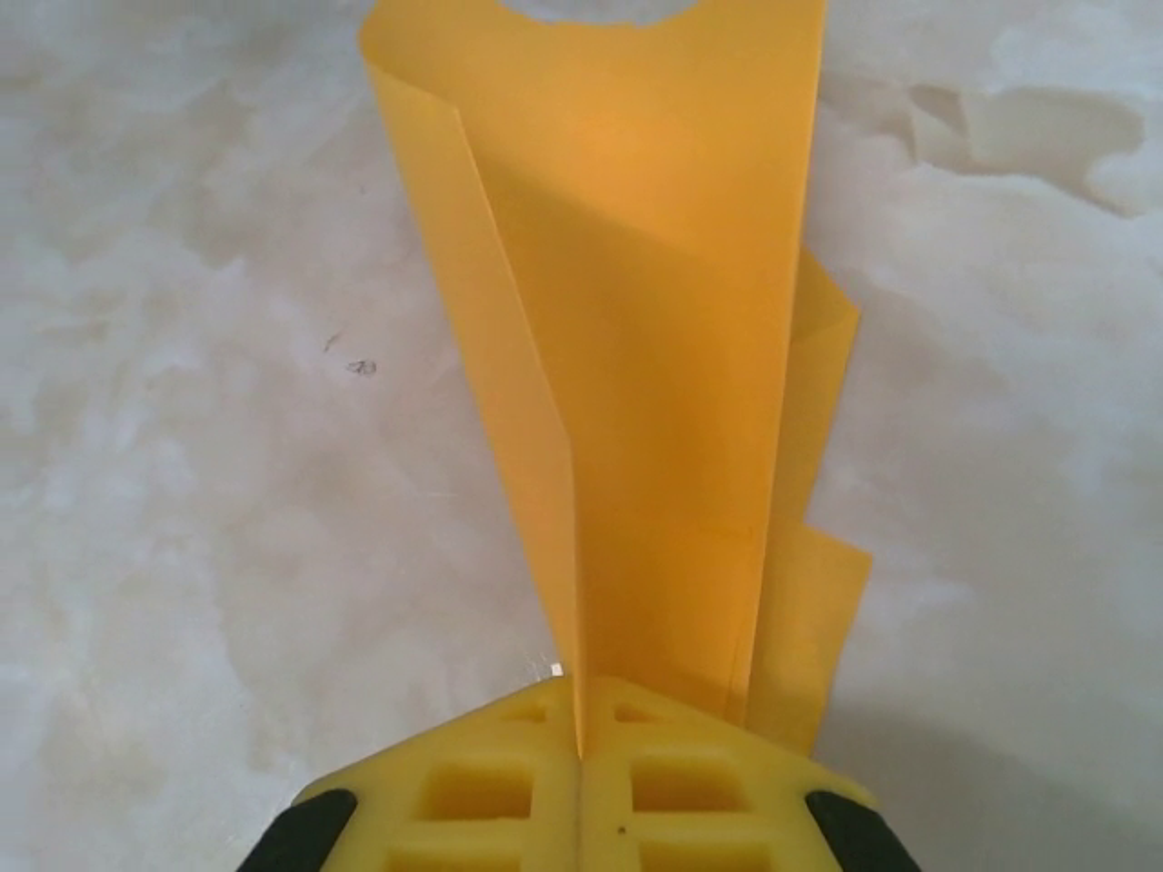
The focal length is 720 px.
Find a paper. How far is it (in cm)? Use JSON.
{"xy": [607, 177], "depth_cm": 13.5}
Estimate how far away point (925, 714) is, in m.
0.091
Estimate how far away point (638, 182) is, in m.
0.133
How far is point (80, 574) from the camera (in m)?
0.121
